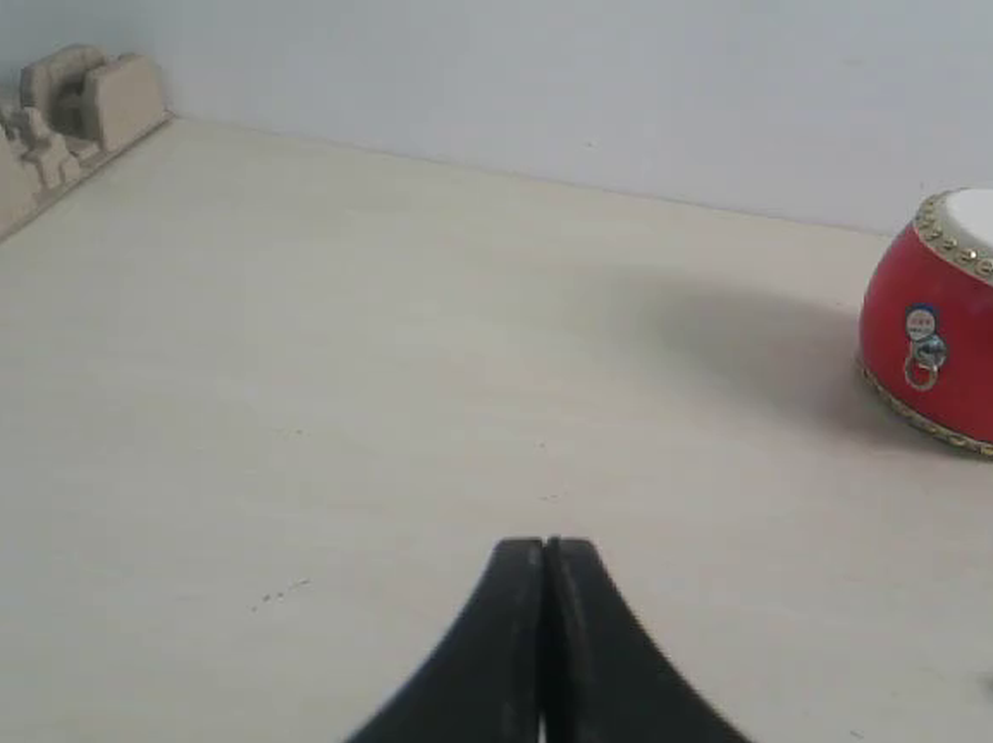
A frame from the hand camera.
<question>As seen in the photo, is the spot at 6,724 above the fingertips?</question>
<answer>No.</answer>
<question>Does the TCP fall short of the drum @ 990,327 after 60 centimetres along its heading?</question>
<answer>no</answer>
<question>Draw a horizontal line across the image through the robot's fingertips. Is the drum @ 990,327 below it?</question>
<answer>No.</answer>
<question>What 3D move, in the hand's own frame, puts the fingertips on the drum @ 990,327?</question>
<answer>In the end effector's own frame, reaching the drum @ 990,327 takes a move of 20.9 centimetres right, 4.9 centimetres down and 28.4 centimetres forward.</answer>
